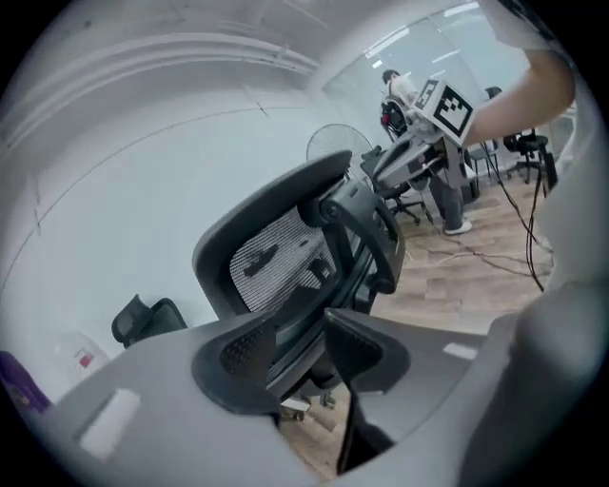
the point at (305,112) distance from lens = 182.7 centimeters
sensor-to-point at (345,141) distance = 122.2 centimeters
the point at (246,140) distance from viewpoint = 117.0 centimeters
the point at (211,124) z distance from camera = 96.9 centimeters
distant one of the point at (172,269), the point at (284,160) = The point at (284,160)
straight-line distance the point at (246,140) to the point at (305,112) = 138.0 centimeters
